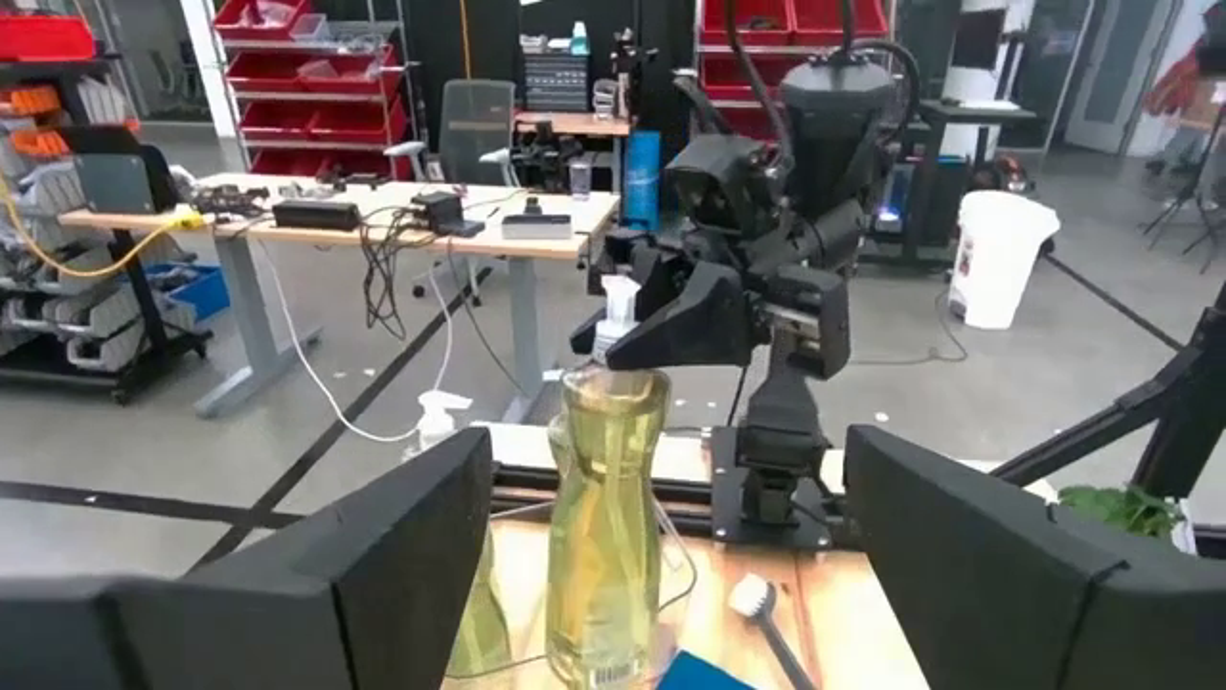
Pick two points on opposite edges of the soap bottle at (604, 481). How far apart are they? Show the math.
Actual size ~ 5.4 cm
Opposite edges: (562, 480), (650, 484)
Size in pixels = sqrt((650 - 562)**2 + (484 - 480)**2) = 88 px
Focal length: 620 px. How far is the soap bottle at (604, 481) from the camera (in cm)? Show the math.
Depth = focal length * actual size / size in pixels = 620 * 5.4 / 88 = 38.0 cm
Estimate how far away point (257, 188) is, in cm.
230.9
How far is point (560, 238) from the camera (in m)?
1.86
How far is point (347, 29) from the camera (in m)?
4.28
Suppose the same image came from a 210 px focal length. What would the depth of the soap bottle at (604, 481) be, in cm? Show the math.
Depth = focal length * actual size / size in pixels = 210 * 5.4 / 88 = 12.9 cm
